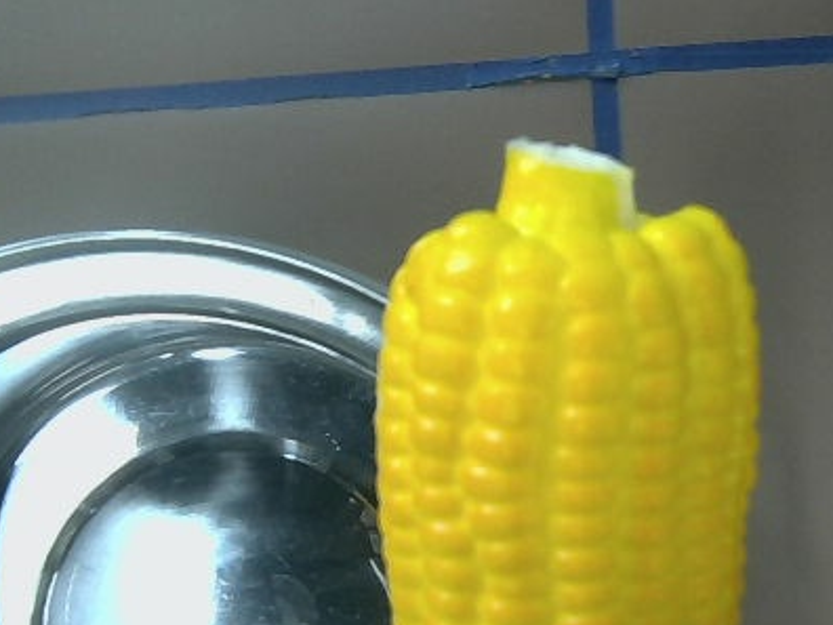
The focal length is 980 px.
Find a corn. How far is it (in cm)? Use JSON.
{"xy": [569, 417], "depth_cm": 11.6}
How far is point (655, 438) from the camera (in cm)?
11.8
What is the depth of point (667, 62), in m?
0.362
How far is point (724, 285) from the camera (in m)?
0.121
